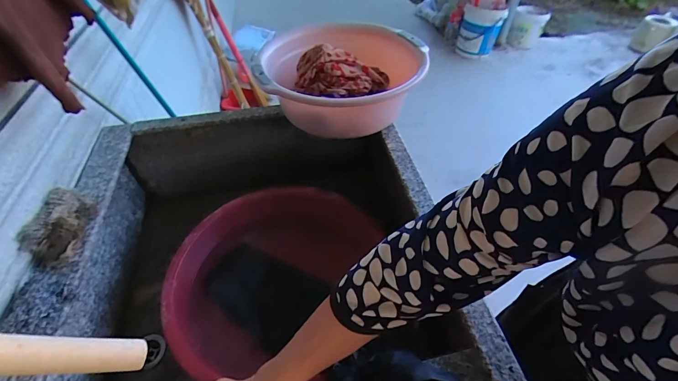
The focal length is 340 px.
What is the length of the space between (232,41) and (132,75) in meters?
1.071

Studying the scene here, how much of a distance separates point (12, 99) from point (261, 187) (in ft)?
1.628

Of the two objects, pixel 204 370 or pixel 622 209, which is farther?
pixel 204 370

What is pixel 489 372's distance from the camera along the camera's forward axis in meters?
0.373

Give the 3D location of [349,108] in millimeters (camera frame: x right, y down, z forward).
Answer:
(17, -132, 540)

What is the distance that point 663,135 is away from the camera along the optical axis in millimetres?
151

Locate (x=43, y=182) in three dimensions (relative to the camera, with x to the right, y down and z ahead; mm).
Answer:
(-443, -12, 501)

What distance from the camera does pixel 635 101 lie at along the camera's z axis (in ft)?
0.542

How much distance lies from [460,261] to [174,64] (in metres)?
1.439

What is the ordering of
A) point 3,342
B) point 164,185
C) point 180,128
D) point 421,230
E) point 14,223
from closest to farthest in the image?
point 3,342 < point 421,230 < point 14,223 < point 180,128 < point 164,185

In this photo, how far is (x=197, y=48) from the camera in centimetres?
143.6

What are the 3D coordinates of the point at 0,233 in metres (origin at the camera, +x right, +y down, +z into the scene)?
(-0.423, 0.053, 0.419)

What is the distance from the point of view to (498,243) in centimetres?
23.6

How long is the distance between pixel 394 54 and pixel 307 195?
0.382 metres

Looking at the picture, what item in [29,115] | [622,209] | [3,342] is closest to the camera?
[622,209]

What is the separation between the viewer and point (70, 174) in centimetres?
55.7

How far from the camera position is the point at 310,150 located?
2.637 feet

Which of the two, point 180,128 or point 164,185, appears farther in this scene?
point 164,185

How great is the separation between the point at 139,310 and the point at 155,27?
996mm

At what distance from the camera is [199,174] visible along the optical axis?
0.796 meters

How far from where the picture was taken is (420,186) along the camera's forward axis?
56.6 centimetres

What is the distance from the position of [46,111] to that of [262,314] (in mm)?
484

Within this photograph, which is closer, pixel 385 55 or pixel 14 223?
pixel 14 223
